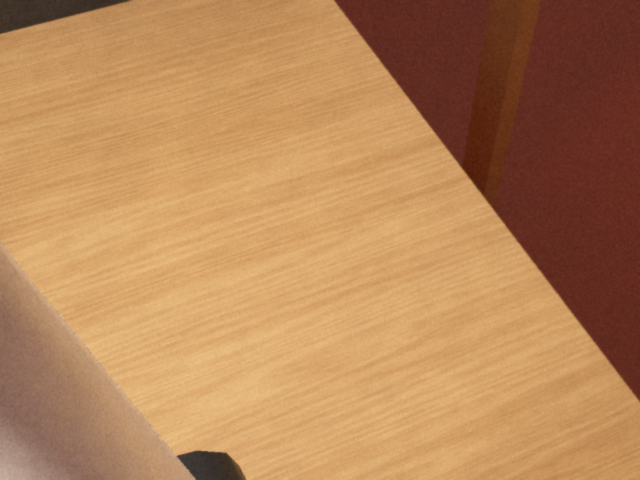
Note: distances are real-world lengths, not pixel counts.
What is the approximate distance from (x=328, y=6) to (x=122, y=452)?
73.7 centimetres

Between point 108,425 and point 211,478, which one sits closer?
point 108,425

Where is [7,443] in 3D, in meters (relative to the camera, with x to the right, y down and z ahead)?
(-0.070, 0.045, 0.185)

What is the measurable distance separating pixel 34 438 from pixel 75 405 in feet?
0.056

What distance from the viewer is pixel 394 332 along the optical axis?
634 millimetres

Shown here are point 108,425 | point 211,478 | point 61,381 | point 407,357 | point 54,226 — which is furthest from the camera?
point 54,226

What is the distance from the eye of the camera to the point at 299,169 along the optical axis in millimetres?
746

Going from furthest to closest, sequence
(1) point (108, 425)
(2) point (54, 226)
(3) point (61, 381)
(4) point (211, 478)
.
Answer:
1. (2) point (54, 226)
2. (4) point (211, 478)
3. (1) point (108, 425)
4. (3) point (61, 381)

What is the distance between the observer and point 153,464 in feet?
0.871

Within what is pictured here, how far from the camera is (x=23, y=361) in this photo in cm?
18.6

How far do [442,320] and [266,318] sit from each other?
0.136m

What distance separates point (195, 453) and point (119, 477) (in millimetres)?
189

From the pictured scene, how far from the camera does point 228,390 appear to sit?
605mm

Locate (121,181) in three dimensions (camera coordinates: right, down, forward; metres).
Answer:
(-0.177, -0.052, 0.740)

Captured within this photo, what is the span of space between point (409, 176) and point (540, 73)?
4.340ft

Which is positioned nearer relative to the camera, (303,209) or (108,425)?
(108,425)

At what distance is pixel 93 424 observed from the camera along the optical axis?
0.220 meters

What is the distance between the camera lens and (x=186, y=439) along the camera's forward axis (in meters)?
0.581

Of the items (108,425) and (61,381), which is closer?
(61,381)

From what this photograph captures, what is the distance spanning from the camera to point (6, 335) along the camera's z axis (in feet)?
0.588

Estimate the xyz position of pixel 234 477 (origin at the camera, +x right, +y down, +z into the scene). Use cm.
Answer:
(-4.4, 12.3, 43.0)

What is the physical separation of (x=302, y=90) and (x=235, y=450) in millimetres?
380

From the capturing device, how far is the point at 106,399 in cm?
23.5
